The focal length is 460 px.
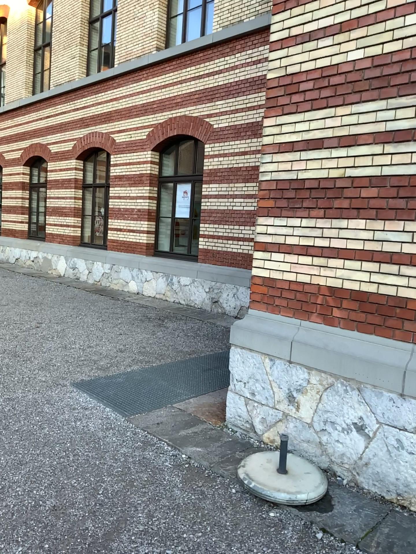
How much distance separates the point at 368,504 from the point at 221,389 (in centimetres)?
212

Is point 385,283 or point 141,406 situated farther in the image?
point 141,406

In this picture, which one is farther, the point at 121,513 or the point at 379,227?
the point at 379,227

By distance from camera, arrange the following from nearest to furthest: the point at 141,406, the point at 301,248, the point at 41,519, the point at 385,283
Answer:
1. the point at 41,519
2. the point at 385,283
3. the point at 301,248
4. the point at 141,406

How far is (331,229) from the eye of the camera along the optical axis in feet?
10.8

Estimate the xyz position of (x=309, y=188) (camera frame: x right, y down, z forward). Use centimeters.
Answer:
(76, -62, 342)

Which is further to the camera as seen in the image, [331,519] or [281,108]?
[281,108]

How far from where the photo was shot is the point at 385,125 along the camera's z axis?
3002mm

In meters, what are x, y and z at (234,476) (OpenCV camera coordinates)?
(0.18, 1.40, 3.14)

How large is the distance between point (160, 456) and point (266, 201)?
6.95ft

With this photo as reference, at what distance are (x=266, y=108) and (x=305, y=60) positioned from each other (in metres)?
0.46

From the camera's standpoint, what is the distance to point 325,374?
3242mm

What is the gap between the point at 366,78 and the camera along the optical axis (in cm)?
308

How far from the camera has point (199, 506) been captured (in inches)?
110

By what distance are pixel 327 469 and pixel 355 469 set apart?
204 millimetres

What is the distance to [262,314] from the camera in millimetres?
3732

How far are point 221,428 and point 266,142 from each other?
2.37 meters

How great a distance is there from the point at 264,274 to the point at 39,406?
2.29 m

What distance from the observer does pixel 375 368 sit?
301 cm

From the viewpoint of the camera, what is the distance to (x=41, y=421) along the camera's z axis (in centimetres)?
377

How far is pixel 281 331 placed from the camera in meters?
3.54

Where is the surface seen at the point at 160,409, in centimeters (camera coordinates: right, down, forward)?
(-42, 125, 417)

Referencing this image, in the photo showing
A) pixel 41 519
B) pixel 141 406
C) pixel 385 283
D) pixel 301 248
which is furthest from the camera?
pixel 141 406
